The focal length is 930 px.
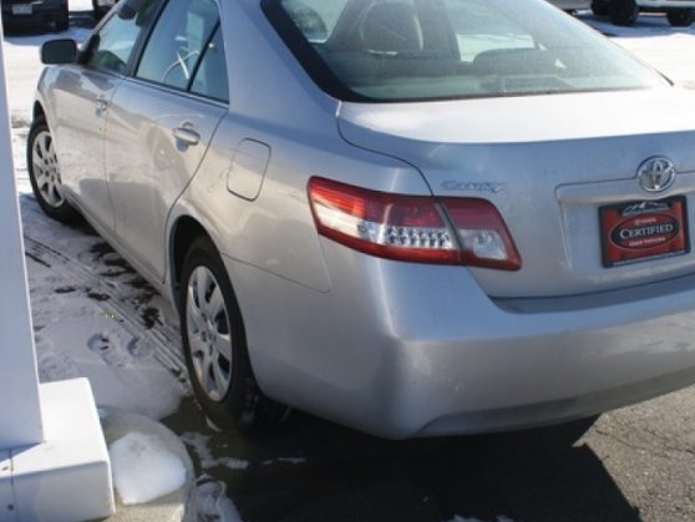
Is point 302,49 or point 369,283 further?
point 302,49

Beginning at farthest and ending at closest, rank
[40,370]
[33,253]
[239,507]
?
[33,253], [40,370], [239,507]

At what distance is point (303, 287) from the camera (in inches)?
111

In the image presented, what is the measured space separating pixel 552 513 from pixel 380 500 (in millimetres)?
565

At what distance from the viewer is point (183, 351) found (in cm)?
373

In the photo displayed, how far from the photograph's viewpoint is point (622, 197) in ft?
8.88

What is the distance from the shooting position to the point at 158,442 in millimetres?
2642

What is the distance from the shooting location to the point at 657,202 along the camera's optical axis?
2794 millimetres

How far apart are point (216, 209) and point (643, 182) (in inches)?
56.0

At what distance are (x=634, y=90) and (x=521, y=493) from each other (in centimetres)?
149

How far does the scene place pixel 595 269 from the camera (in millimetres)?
2749

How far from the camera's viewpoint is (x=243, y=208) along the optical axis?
3.08 metres

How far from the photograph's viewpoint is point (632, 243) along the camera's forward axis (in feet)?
9.12

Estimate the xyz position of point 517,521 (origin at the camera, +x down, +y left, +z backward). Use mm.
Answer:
(839, -548, -3005)

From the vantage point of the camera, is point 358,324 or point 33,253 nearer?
point 358,324

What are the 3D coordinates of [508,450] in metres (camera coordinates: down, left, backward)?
(0.70, -0.60, -3.44)

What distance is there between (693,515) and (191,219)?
204 cm

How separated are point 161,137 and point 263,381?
1.20m

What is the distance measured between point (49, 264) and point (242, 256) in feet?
8.04

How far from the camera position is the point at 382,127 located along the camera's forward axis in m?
2.77

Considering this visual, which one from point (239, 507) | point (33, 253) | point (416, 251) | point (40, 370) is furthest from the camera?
point (33, 253)

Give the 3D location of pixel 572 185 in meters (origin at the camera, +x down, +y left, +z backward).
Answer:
(-0.22, -0.64, -2.66)

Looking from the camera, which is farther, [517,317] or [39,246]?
[39,246]
